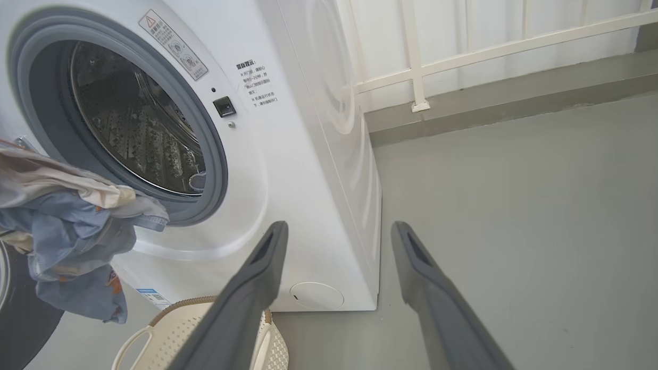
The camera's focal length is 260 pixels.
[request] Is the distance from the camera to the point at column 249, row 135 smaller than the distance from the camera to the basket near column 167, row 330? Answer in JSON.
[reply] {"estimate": true}
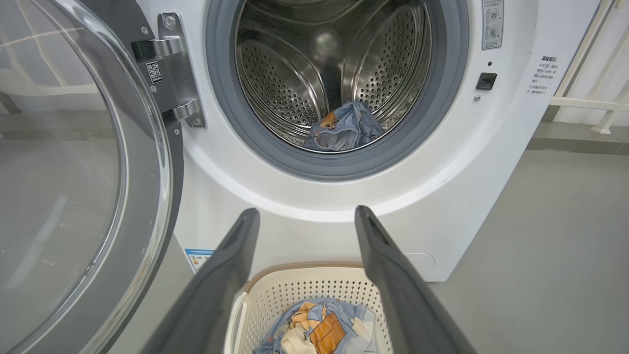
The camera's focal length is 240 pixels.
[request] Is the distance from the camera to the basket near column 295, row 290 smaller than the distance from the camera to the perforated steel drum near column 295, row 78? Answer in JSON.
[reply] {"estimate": true}
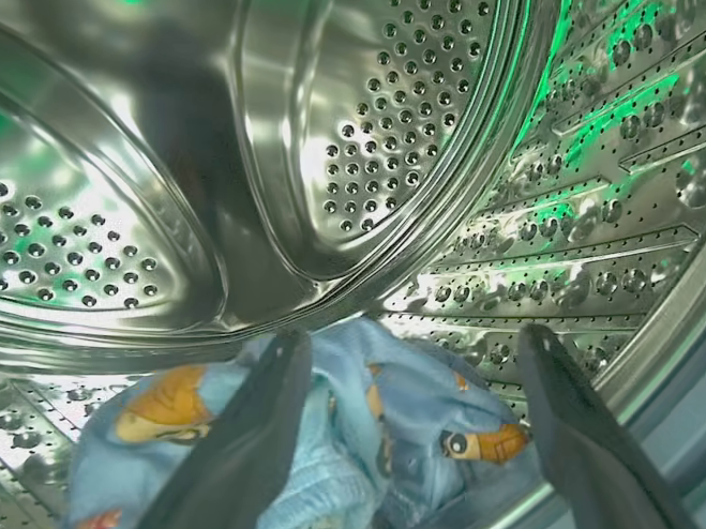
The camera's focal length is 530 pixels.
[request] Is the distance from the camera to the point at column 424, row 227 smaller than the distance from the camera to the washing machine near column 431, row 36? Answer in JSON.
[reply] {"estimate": false}
